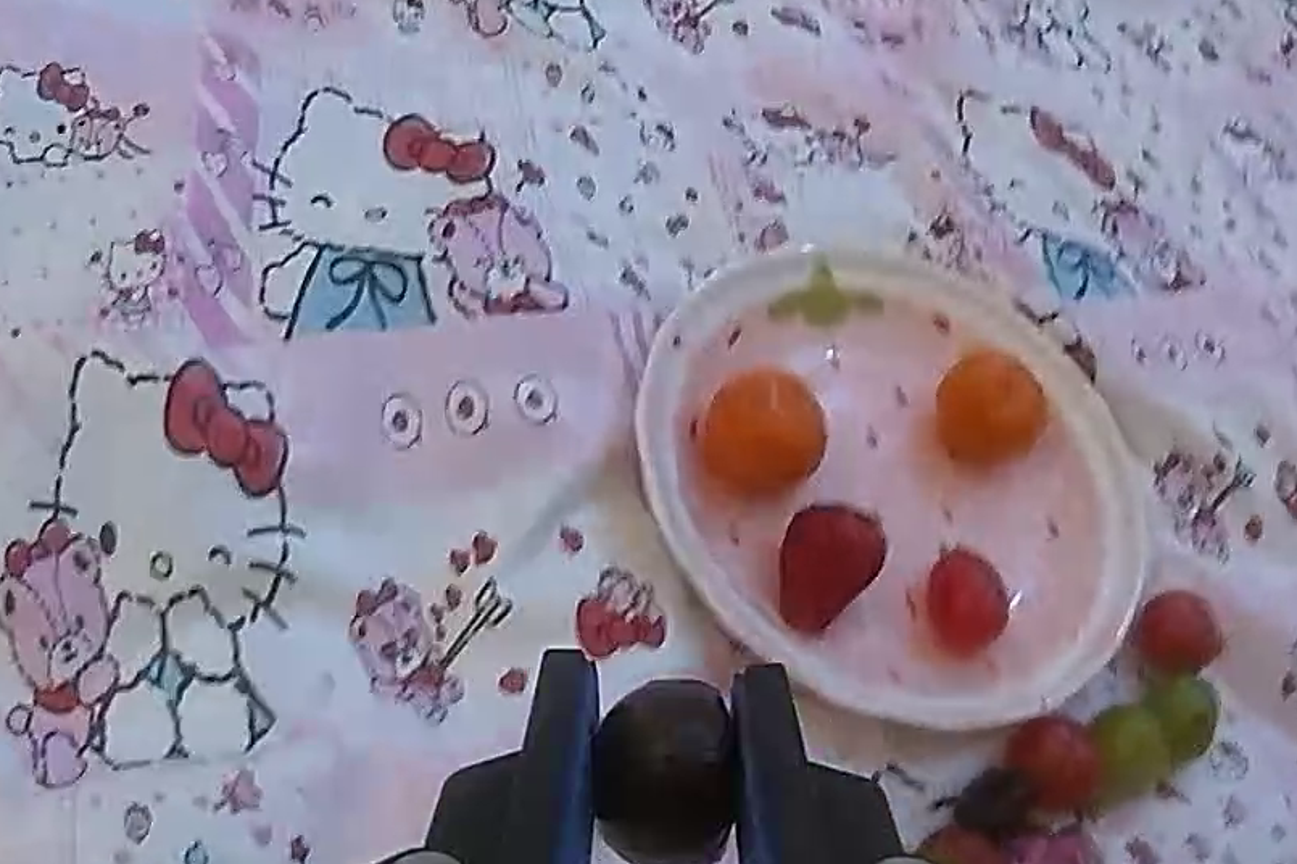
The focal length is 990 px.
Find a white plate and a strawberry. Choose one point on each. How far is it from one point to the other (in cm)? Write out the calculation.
White plate: at (1114, 518), depth ≈ 35.4 cm
Strawberry: at (827, 566), depth ≈ 31.3 cm
Difference in the image plane ≈ 12.2 cm
Depth difference = 35.4 − 31.3 = 4.1 cm
Distance = √(difference in the image plane² + depth difference²) = √(12.2² + 4.1²) = 12.9 cm
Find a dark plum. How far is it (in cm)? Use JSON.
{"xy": [666, 776], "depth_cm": 10.6}
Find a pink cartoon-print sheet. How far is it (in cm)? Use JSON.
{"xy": [364, 244], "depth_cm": 34.1}
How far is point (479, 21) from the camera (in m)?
0.435
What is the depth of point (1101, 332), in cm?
40.8
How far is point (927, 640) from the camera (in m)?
0.327
